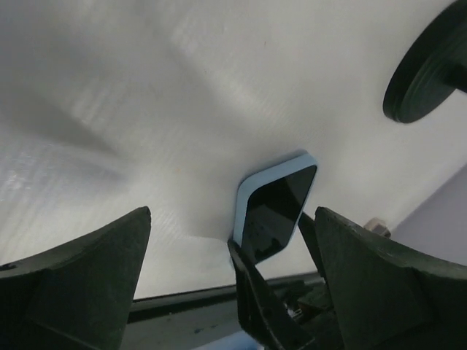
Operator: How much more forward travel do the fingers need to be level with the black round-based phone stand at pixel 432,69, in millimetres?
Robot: 129 millimetres
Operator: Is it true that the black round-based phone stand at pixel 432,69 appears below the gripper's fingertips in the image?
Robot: no
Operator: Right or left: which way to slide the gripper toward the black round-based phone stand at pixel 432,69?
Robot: right
